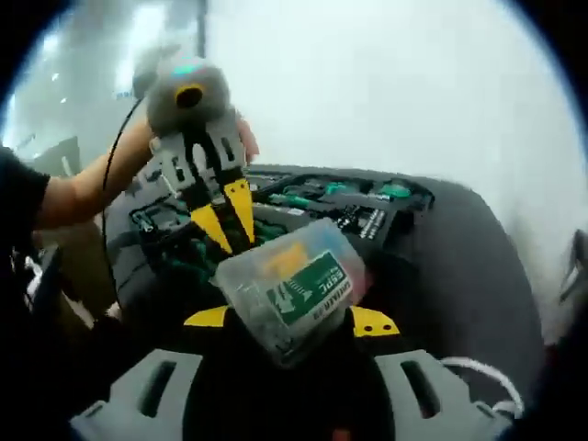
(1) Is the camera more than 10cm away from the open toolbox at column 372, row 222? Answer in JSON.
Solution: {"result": true}
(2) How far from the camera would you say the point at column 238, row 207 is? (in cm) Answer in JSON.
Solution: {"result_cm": 16.3}
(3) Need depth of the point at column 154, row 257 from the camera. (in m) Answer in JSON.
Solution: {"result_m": 0.199}
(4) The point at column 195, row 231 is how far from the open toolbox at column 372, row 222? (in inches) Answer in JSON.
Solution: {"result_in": 9.4}
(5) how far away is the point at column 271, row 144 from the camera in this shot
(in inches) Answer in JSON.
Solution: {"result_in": 31.7}
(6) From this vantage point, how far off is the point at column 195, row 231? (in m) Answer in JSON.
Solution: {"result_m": 0.250}
